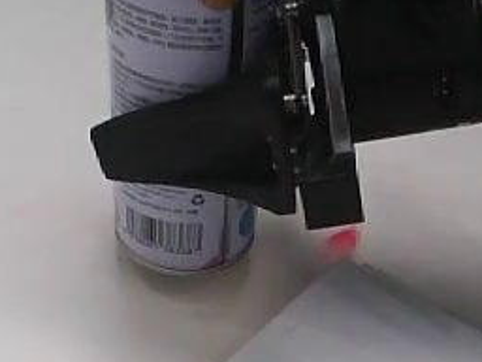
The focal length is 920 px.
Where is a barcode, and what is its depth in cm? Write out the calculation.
Position in the image: (177, 238)
Endpoints: (127, 225), (202, 241)
Size in the image = sqrt((202 - 127)**2 + (241 - 225)**2) = 77 px
Actual size ~ 3.3 cm
Depth = focal length * actual size / size in the image = 920 * 3.3 / 77 = 39.4 cm
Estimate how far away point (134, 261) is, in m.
0.42
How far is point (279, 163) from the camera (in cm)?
33.0
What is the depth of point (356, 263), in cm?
44.3
